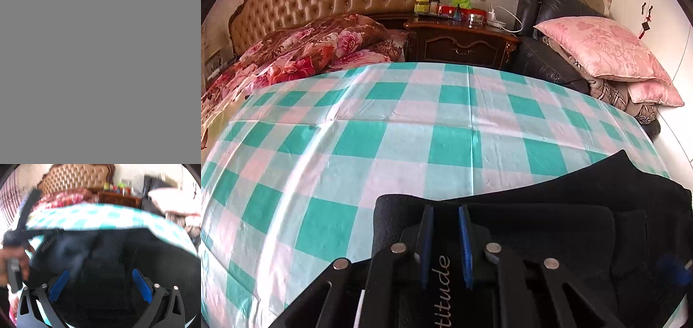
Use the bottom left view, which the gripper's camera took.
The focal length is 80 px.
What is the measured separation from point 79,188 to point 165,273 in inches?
59.30

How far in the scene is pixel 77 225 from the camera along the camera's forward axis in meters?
0.297

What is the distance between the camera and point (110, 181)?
3.047 feet

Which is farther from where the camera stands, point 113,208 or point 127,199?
point 127,199

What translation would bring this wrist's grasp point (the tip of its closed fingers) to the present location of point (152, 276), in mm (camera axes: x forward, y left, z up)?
(7, -113, -29)

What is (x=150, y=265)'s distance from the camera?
153 mm

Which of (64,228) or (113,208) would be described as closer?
(64,228)

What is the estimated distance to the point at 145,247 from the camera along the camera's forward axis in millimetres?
181

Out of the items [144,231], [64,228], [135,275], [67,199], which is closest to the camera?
[135,275]

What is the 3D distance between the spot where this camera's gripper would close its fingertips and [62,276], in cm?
6.7

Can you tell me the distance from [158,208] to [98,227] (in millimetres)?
643

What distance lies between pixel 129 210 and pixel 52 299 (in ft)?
1.582

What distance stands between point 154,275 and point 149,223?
0.871ft

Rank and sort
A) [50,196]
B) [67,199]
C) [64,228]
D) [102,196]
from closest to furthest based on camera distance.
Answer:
[64,228] → [67,199] → [102,196] → [50,196]

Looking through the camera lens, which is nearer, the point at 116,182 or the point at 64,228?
the point at 64,228

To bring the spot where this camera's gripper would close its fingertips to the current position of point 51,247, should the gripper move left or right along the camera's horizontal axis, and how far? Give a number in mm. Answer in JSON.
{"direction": "left", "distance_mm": 137}

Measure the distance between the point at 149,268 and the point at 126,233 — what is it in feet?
0.377

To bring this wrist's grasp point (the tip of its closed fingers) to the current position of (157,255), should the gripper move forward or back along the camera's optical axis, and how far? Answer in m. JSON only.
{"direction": "forward", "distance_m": 0.037}

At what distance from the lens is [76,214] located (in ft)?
1.220

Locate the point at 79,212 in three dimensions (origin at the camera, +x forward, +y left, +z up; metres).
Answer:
(0.390, 0.125, 0.201)

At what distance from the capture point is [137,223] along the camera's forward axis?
299mm

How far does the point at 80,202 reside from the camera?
0.868m

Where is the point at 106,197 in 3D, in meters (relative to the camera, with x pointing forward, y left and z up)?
(0.853, -0.066, 0.656)

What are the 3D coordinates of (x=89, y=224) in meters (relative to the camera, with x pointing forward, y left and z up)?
(0.294, 0.049, 0.091)

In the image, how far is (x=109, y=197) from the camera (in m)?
0.848

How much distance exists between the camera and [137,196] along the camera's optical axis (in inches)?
31.90
